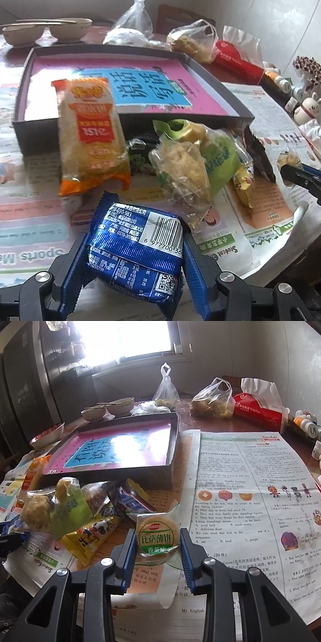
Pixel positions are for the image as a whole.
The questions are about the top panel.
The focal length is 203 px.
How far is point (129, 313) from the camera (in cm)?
11.8
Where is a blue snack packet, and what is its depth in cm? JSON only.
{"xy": [138, 249], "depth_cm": 10.3}
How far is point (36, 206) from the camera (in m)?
0.147
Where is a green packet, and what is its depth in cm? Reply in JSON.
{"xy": [220, 161], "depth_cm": 18.2}
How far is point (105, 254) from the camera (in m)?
0.100
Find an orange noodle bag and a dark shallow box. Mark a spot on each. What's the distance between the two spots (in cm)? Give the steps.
Orange noodle bag: at (92, 134), depth ≈ 13.3 cm
Dark shallow box: at (220, 92), depth ≈ 29.9 cm
Difference across the image ≈ 21.1 cm
Depth difference = 29.9 - 13.3 = 16.6 cm
Distance = √(difference across the image² + depth difference²) = √(21.1² + 16.6²) = 26.8 cm
